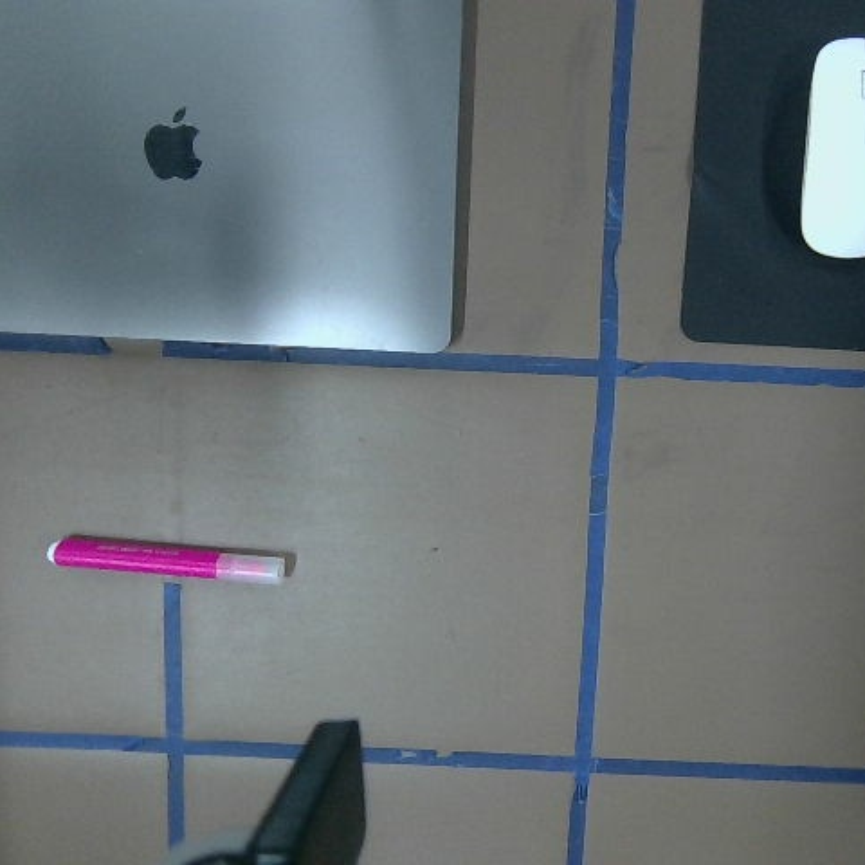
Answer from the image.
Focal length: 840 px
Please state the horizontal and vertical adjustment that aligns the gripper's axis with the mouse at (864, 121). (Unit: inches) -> Move the gripper 5.9 in right and 7.4 in up.
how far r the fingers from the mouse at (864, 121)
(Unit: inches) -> Something like 15.1 in.
